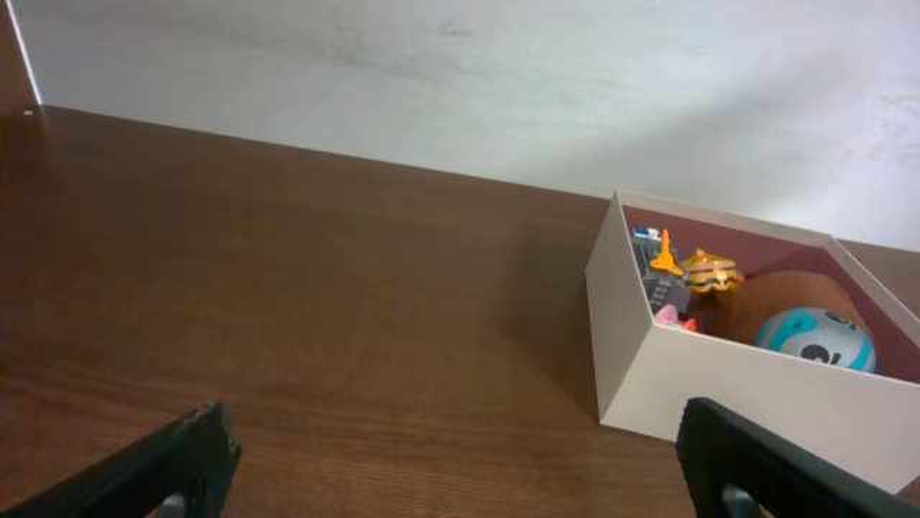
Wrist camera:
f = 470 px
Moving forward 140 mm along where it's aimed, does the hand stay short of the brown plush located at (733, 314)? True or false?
true
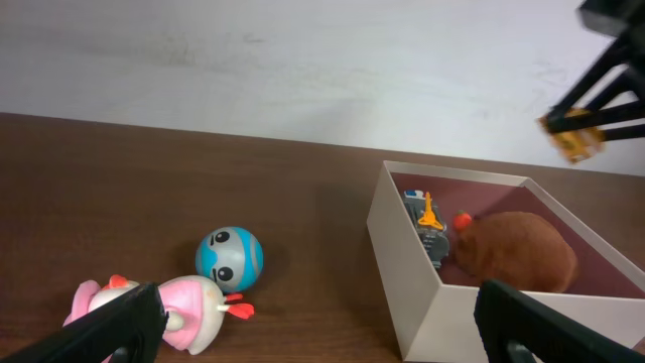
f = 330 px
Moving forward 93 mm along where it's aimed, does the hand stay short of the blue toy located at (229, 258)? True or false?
true
